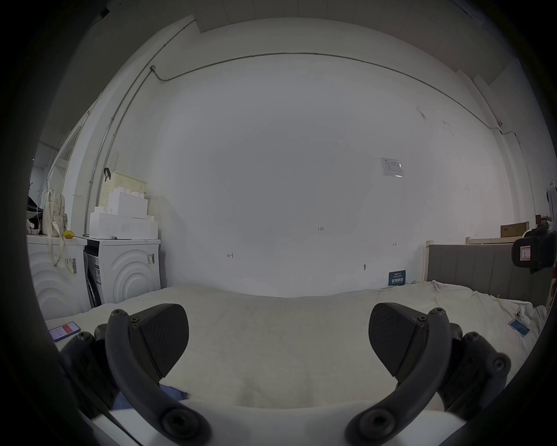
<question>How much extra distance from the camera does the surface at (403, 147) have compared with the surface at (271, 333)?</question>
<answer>Approx. 22.4 inches.</answer>
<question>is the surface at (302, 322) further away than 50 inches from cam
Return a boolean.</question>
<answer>False</answer>
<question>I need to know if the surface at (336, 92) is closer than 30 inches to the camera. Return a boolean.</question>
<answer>False</answer>
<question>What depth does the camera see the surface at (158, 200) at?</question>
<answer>Approx. 49.2 inches.</answer>
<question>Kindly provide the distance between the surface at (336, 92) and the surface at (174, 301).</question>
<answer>Approx. 84.4 inches.</answer>
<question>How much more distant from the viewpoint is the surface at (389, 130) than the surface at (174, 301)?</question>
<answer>Approx. 16.6 inches.</answer>
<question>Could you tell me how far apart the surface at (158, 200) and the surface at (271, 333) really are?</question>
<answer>Approx. 56.8 inches.</answer>
